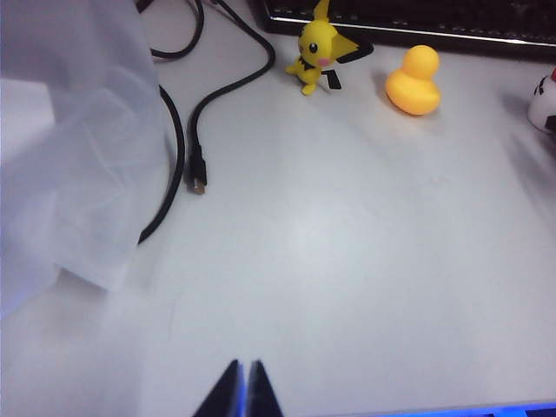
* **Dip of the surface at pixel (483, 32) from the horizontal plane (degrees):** 20
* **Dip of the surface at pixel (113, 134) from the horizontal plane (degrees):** 11
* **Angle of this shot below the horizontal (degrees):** 52
